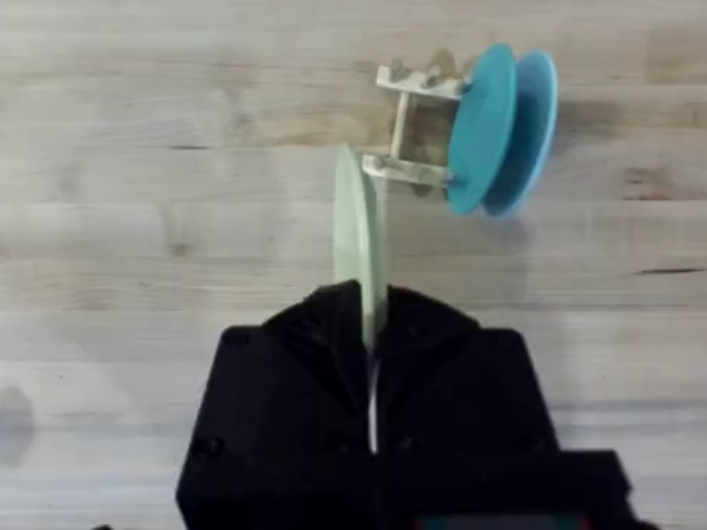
The blue plates at x=495, y=127 lies at roughly 13 in from the camera.
The surface at x=75, y=37 is at a depth of 17 in.
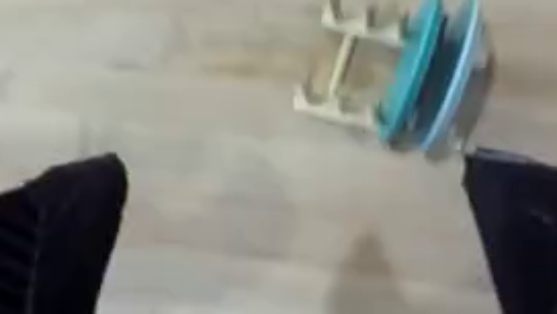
The rack at x=347, y=74 lies at roughly 22 in from the camera.
The surface at x=394, y=288 is at a depth of 21 in.
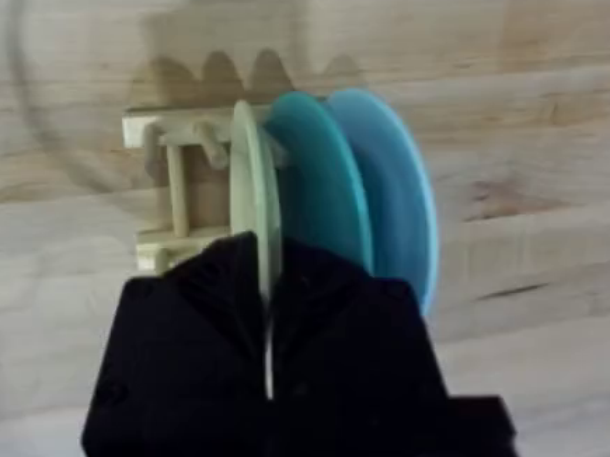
The small wooden peg rack at x=178, y=192 lies at roughly 11 in from the camera.
The surface at x=511, y=230 is at a depth of 14 in.
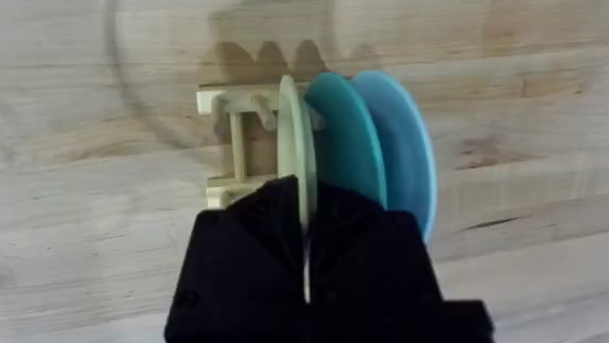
The small wooden dish rack at x=236, y=149 lies at roughly 11 in from the camera.
The surface at x=544, y=32 is at a depth of 12 in.
